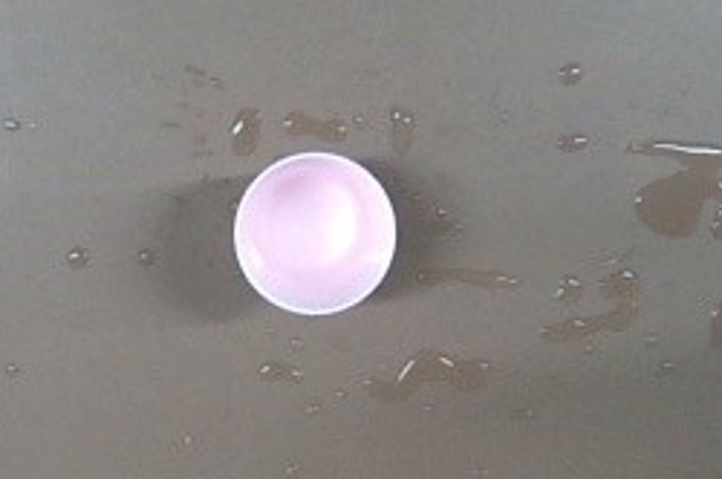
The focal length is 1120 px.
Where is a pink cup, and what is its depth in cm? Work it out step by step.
Position in the image: (316, 223)
Endpoints: (235, 233), (394, 233)
Span in the image = 394 - 235 = 159 px
True span: about 8.0 cm
Depth = focal length * true span / span in the image = 1120 * 8.0 / 159 = 56.4 cm
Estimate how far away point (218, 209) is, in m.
0.612
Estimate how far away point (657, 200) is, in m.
0.606
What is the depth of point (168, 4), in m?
0.589
